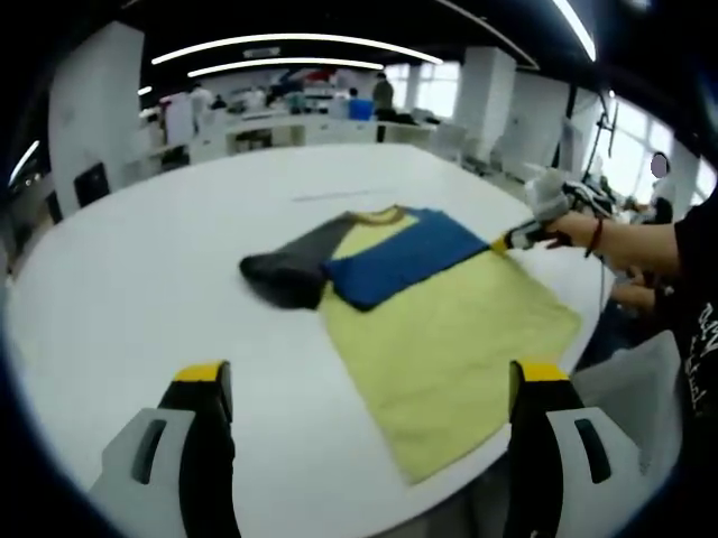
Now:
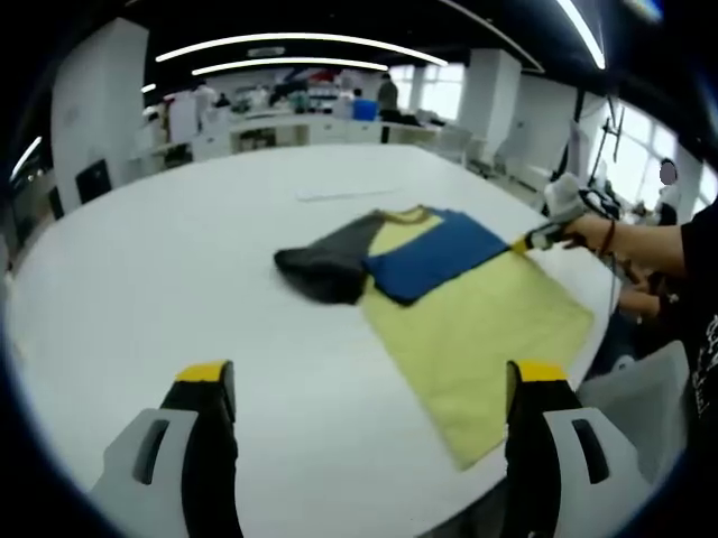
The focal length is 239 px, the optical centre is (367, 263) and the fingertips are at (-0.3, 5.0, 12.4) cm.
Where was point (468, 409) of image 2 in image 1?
[425, 420]
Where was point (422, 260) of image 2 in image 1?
[388, 263]
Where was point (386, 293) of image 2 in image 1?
[345, 298]
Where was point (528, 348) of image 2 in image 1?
[503, 353]
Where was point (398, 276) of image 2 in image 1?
[361, 280]
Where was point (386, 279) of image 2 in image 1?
[347, 284]
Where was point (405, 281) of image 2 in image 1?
[367, 286]
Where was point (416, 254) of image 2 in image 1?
[383, 257]
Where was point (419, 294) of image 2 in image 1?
[380, 299]
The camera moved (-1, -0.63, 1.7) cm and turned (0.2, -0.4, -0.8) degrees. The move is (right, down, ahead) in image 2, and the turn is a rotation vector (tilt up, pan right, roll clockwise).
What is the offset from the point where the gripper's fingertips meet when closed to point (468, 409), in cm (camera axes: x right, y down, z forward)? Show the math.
Same point in image 1: (425, 420)
Lens distortion: too large to triangulate
Depth by eye ~ 18.6 cm
Right of the camera ~ 9.8 cm
Down from the camera ~ 14.3 cm
From the fingertips = (right, down, depth) - fingertips = (9.8, 14.3, 18.6) - (-0.3, 5.0, 12.4) = (10.1, 9.3, 6.2) cm
Would closing now pinch that exact spot? no
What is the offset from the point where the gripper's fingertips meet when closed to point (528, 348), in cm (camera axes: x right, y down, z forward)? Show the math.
Same point in image 1: (503, 353)
Lens distortion: too large to triangulate
Depth by eye ~ 24.6 cm
Right of the camera ~ 21.1 cm
Down from the camera ~ 11.1 cm
From the fingertips = (right, down, depth) - fingertips = (21.1, 11.1, 24.6) - (-0.3, 5.0, 12.4) = (21.4, 6.1, 12.2) cm
Would closing now pinch that exact spot? no
